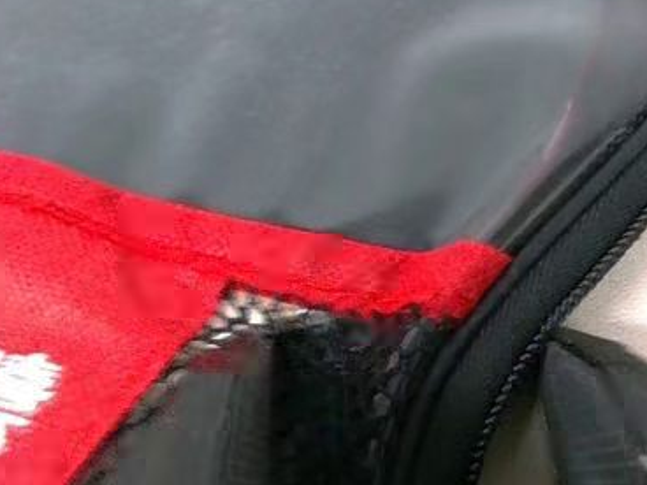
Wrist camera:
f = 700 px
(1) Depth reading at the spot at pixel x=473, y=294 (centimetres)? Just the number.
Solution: 8.7
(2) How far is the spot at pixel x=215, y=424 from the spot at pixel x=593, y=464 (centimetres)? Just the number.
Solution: 4.1
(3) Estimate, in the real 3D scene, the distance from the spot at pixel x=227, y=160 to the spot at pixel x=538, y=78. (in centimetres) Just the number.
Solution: 4.9
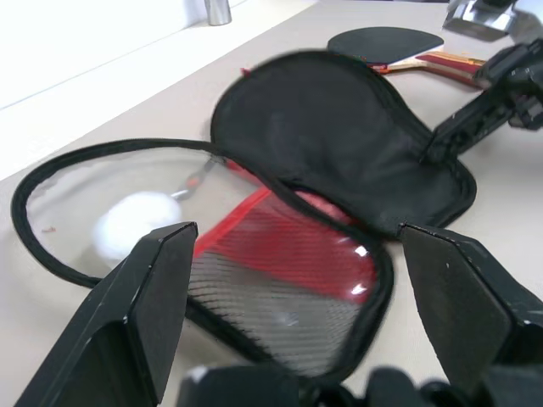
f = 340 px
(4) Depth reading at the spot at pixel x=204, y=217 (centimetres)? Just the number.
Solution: 26.0
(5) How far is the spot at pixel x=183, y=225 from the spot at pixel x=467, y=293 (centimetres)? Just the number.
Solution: 7.2
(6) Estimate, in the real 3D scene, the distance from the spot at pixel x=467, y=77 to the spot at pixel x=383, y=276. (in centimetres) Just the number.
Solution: 29.6
